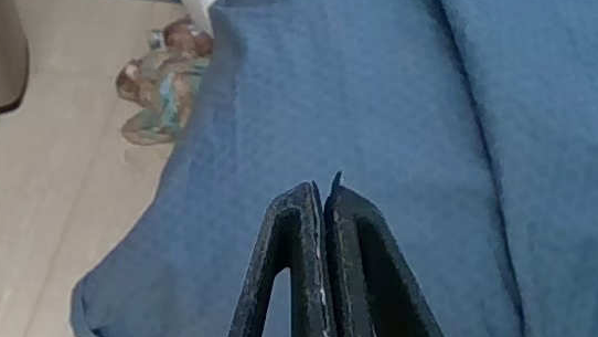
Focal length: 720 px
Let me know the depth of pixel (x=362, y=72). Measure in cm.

Somewhere near 36.4 cm.

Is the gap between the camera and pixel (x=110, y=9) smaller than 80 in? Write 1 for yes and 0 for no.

1

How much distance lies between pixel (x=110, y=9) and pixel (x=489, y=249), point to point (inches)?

About 47.2 in.

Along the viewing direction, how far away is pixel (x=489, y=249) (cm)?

33.0 cm from the camera.

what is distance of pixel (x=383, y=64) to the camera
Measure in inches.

Somewhere near 14.4 in.

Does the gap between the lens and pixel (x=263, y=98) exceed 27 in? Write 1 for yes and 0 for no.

0

